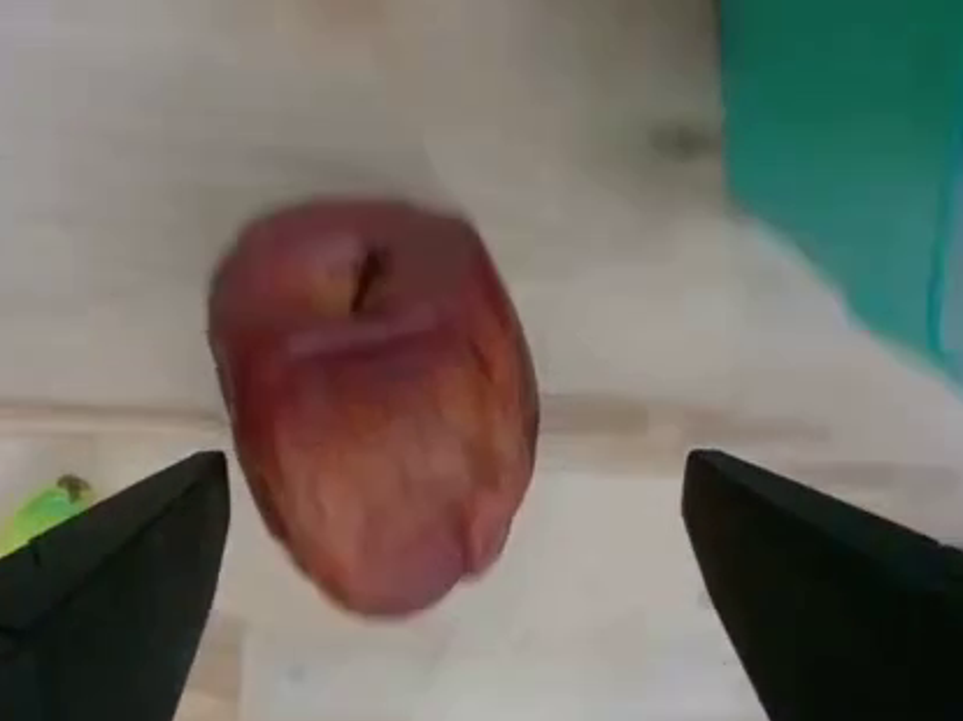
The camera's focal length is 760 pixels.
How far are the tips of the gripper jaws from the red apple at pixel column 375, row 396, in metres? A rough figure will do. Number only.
0.02
